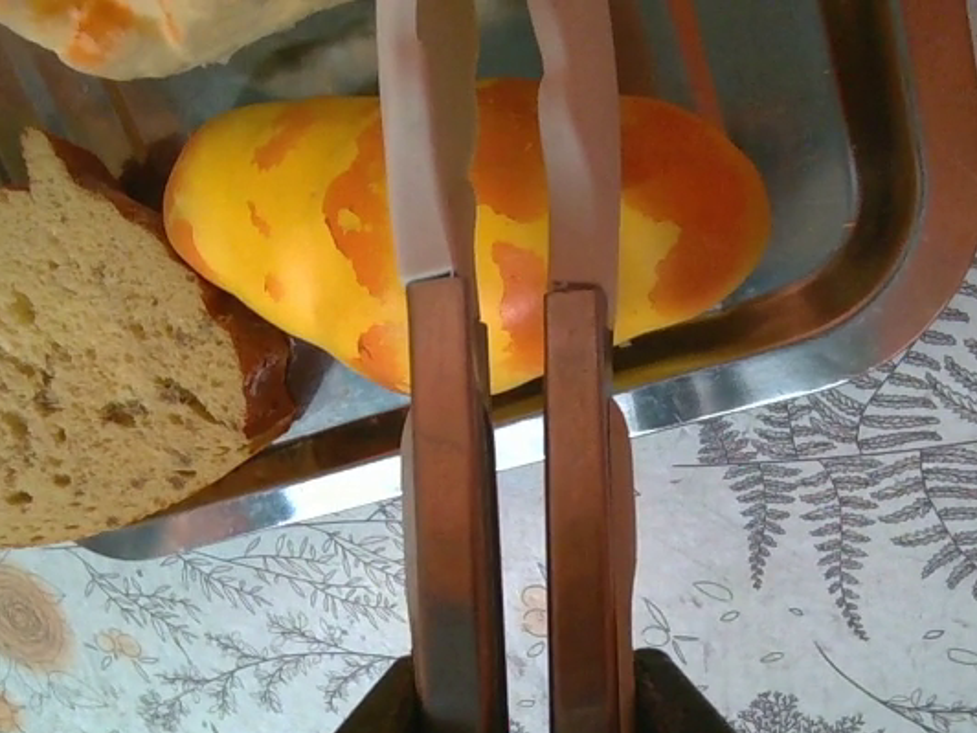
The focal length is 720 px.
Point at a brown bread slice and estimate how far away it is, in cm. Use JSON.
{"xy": [52, 368], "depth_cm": 17.4}
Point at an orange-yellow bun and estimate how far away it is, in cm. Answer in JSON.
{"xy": [695, 184], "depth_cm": 12.0}
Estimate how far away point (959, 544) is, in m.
0.158
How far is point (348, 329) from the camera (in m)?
0.141
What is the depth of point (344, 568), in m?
0.207
